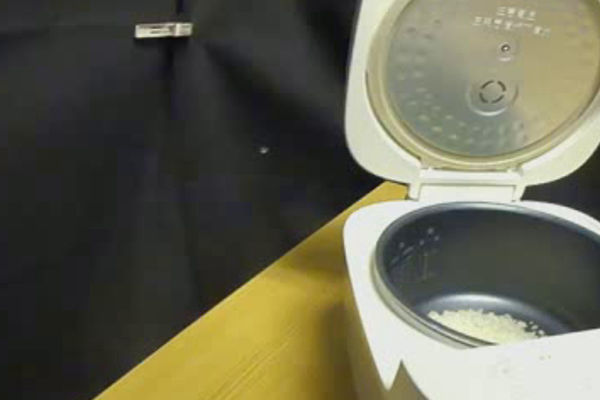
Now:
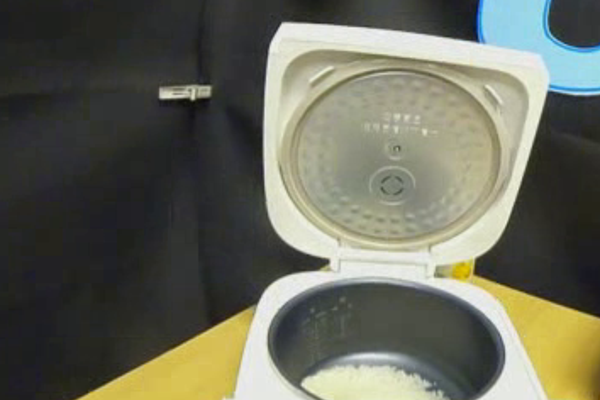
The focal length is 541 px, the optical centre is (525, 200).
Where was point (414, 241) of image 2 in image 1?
[503, 159]
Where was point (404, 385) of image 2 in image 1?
[500, 327]
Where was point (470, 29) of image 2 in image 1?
out of view
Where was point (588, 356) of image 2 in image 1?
out of view
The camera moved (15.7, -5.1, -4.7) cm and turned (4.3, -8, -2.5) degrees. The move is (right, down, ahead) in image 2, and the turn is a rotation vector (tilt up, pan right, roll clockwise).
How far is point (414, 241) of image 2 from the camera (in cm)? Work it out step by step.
In image 1: (503, 159)
Lens distortion: too large to triangulate
Estimated depth ~ 51.8 cm
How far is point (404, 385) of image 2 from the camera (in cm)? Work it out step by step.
In image 1: (500, 327)
Lens distortion: too large to triangulate
Estimated depth ~ 50.4 cm
